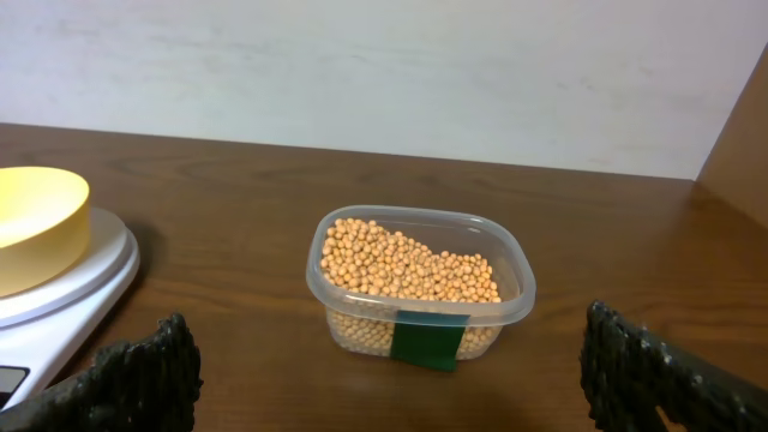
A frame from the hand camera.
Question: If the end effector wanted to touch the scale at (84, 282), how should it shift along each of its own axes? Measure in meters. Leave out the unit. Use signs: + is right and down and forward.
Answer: [-0.217, 0.092, 0.162]

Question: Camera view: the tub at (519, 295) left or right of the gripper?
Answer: right

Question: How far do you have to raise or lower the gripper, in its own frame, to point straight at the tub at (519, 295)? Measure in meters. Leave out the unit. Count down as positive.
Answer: 0.087

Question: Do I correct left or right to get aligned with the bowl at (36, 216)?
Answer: left

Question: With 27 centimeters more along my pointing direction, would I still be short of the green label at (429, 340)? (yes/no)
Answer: No.

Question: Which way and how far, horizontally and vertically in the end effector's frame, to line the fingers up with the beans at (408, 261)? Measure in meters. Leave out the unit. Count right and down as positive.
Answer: [0.020, 0.083]

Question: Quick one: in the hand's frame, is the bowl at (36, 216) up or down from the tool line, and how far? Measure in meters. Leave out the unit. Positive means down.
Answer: 0.060

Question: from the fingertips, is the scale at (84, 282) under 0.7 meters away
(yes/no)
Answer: Yes.

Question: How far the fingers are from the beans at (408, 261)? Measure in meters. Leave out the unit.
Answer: 0.199

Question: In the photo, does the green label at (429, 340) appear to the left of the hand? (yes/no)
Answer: No.

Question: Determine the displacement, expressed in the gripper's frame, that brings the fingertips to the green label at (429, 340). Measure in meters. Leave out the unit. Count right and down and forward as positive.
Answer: [0.032, 0.117, 0.133]

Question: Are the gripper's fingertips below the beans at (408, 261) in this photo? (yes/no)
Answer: Yes.

